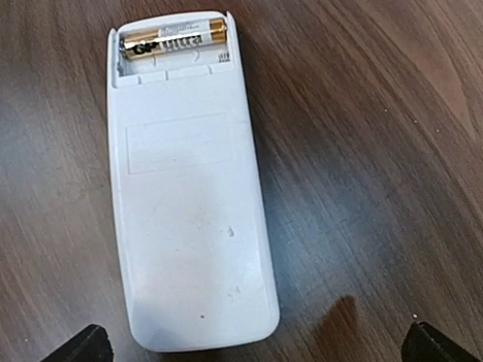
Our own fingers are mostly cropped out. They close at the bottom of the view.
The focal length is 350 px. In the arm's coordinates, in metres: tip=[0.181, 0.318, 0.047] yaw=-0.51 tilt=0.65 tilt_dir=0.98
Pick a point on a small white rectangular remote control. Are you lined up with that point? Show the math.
Small white rectangular remote control: at (196, 264)
Going straight down, the gripper lands at: (255, 335)
Gap right in the image ~ -0.019 m
Gap up in the image ~ 0.025 m
Image right, in the arm's axes = (cos(yaw), sin(yaw)) = (cos(-0.51), sin(-0.51)) = (0.873, -0.488)
Image up, in the arm's axes = (-sin(yaw), cos(yaw)) = (0.488, 0.873)
Move = gap right * image right + gap up * image up = -0.019 * (0.873, -0.488) + 0.025 * (0.488, 0.873) = (-0.004, 0.031) m
Target = tip + move = (0.181, 0.318) + (-0.004, 0.031) = (0.177, 0.349) m
Length of the move = sqrt((-0.004)**2 + 0.031**2) = 0.031 m
Lined up (within 0.02 m)? 0.031 >= 0.02, so no
